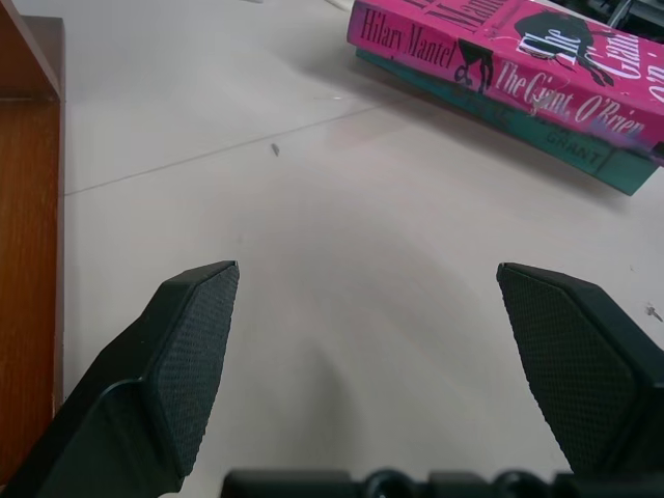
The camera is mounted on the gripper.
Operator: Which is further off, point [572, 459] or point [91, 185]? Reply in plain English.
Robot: Farther: point [91, 185]
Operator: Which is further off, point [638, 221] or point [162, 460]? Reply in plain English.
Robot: Farther: point [638, 221]
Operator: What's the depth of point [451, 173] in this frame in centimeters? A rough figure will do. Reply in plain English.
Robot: I'd say 24 cm.
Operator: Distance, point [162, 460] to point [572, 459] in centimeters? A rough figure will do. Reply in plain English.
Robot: Roughly 7 cm.
